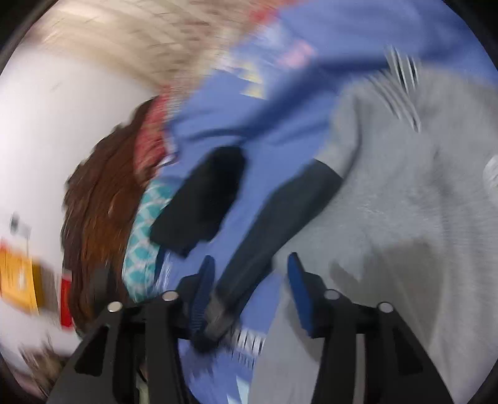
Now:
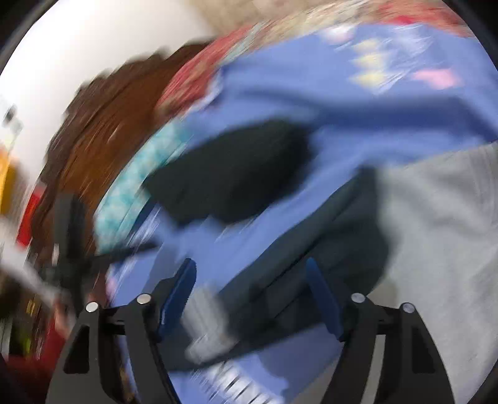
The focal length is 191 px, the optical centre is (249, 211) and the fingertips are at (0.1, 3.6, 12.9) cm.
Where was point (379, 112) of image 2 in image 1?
[274, 107]
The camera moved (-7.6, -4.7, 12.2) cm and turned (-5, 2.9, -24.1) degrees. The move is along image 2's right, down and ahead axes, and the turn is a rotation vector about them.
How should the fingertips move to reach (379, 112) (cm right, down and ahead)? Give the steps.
Same point in image 1: (274, 107)
Lens distortion: too large to triangulate
Depth by eye ≈ 20.1 cm
Right of the camera ≈ 18.9 cm
Down from the camera ≈ -14.4 cm
Offset = (right, down, depth) − fingertips = (18.9, -14.4, 20.1) − (0.1, 3.6, 12.9) = (18.8, -18.0, 7.2) cm
Between the fingers? no
